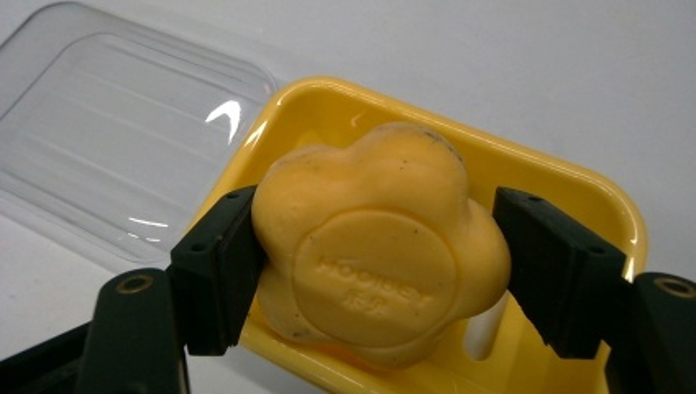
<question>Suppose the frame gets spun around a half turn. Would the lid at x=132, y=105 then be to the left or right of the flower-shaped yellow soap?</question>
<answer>right</answer>
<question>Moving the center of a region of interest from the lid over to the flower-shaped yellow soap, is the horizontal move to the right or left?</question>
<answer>right</answer>
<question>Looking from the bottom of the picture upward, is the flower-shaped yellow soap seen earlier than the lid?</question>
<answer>yes</answer>
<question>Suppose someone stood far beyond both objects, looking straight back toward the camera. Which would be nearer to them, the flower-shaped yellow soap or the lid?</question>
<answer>the lid</answer>
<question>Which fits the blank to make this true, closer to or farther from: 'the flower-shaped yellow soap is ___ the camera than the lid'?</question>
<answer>closer to</answer>
